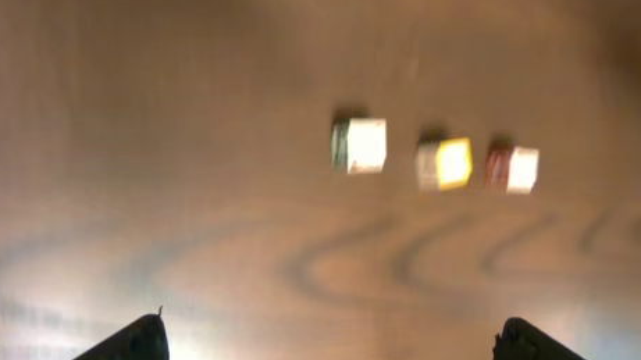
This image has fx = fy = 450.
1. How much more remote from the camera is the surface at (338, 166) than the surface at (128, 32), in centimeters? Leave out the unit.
6.0
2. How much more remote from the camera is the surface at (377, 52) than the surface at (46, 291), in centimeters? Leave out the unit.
8.9
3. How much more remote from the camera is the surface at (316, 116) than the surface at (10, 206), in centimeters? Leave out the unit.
7.6
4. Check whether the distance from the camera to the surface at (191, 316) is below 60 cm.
Yes.
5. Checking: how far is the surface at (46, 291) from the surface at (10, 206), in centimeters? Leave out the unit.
5.6
